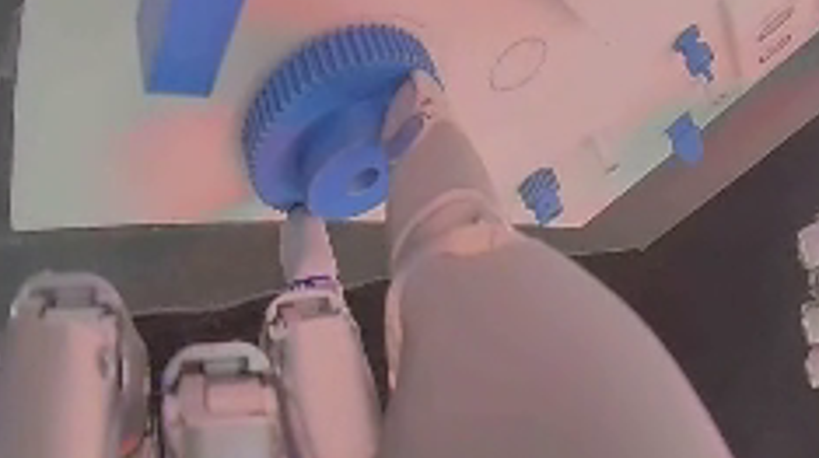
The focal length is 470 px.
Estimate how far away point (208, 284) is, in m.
0.190
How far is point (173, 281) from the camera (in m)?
0.173
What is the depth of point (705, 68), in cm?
18.8
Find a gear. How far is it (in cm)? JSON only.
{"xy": [330, 120], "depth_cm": 11.7}
